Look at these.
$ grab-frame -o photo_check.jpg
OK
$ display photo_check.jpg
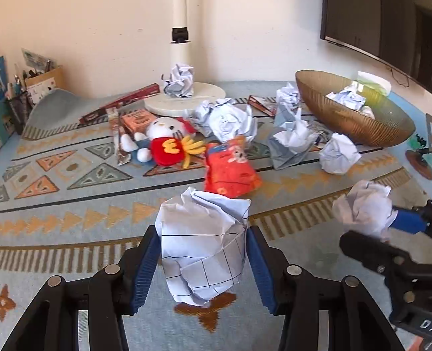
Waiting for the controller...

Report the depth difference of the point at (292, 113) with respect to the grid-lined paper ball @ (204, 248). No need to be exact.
Depth difference is 15 cm.

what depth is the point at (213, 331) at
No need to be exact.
11 cm from the camera.

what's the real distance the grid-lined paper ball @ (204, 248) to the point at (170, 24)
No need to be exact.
Estimated: 45 cm.

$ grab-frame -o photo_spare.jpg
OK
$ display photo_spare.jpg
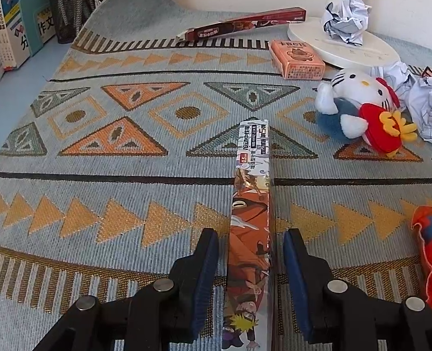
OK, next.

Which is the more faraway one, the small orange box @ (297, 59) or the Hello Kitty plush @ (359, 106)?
I think the small orange box.

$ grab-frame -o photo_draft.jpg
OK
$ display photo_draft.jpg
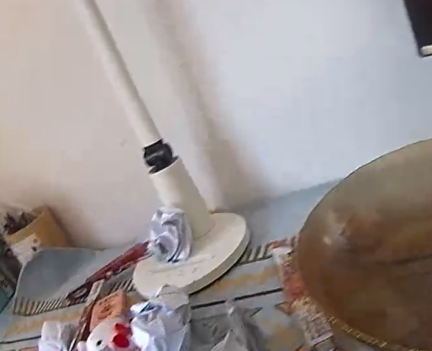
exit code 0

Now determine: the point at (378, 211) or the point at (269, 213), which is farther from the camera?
I think the point at (269, 213).

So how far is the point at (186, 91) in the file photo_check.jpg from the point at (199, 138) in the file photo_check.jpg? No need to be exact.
It's about 12 cm.

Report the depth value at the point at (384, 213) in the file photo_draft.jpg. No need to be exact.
Close to 35 cm.

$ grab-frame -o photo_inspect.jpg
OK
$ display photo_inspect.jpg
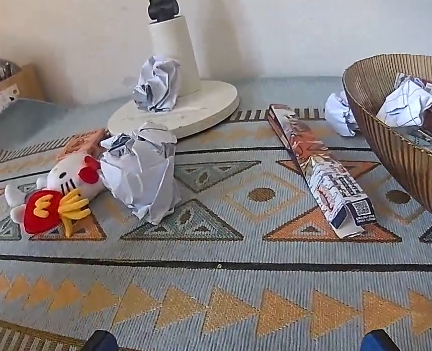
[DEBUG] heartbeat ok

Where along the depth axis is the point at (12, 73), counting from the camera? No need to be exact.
About 41 cm from the camera.

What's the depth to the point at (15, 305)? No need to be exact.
It's about 18 cm away.

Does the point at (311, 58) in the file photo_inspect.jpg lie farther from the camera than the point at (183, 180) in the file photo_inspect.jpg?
Yes.

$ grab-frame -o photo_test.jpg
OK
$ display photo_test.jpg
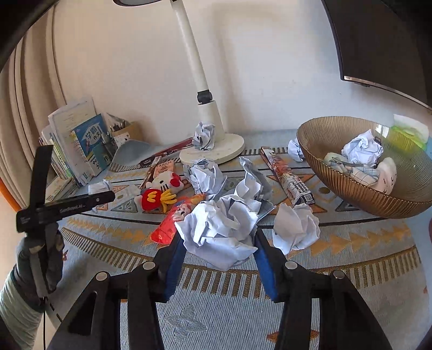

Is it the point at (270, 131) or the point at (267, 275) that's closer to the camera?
The point at (267, 275) is in front.

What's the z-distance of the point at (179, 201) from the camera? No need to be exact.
It's 23 cm away.

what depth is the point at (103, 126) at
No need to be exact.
Depth: 51 cm.

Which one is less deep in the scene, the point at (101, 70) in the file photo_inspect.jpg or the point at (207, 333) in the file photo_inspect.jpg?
The point at (207, 333) in the file photo_inspect.jpg.

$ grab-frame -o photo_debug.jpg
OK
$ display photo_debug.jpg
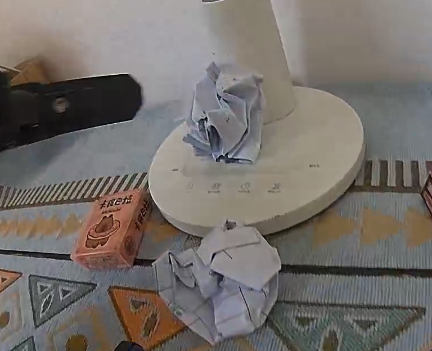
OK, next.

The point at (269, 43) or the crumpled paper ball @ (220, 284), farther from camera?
The point at (269, 43) is the farther one.

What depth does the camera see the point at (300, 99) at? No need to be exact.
It's 27 cm away.

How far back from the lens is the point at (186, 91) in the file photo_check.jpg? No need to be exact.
Looks like 35 cm.

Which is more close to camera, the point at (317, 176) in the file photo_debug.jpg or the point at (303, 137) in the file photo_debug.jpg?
It's the point at (317, 176) in the file photo_debug.jpg.

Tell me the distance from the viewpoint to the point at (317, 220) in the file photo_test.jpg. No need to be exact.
About 14 cm.

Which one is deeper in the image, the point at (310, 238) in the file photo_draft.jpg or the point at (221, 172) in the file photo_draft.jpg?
The point at (221, 172) in the file photo_draft.jpg lies farther out.

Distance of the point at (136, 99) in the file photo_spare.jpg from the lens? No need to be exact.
Roughly 21 cm from the viewpoint.

